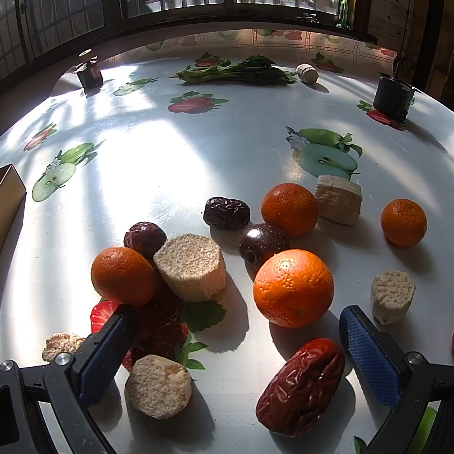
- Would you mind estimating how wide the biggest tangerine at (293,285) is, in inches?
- I'd say 1.3 in.
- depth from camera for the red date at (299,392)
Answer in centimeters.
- 7.4 cm, roughly.
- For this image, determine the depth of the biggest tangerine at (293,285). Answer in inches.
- About 3.5 in from the camera.
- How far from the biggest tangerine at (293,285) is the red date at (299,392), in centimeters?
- That's roughly 4.2 cm.
